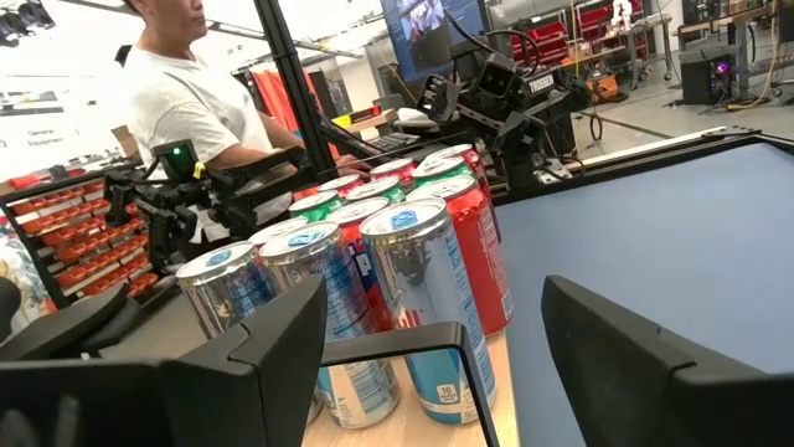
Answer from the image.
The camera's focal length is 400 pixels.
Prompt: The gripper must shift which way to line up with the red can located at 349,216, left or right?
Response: left

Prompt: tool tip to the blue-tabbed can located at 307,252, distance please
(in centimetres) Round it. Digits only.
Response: 15

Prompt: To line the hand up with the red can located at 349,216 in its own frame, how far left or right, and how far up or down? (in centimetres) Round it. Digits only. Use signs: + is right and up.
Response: (-5, -5)

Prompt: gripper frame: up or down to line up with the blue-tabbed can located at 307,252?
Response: down

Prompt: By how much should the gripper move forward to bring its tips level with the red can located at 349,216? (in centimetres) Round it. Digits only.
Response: 22

